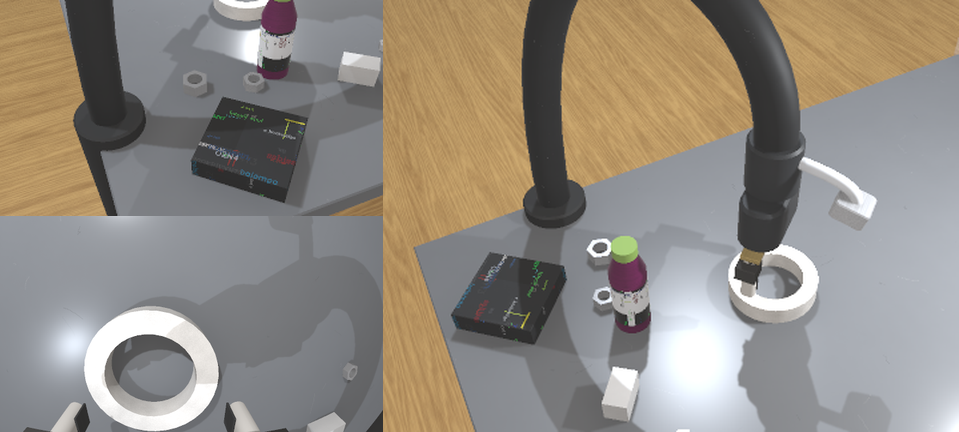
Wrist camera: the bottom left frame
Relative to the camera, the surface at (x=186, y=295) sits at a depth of 6.8 inches.
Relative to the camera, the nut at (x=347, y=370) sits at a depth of 8.0 inches.
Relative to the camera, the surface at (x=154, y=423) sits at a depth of 6.7 inches.
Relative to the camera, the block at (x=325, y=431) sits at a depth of 7.9 inches.
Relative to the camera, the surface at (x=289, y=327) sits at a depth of 7.5 inches.
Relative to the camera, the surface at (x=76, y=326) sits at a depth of 6.6 inches.
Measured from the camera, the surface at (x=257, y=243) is 6.7 inches away.
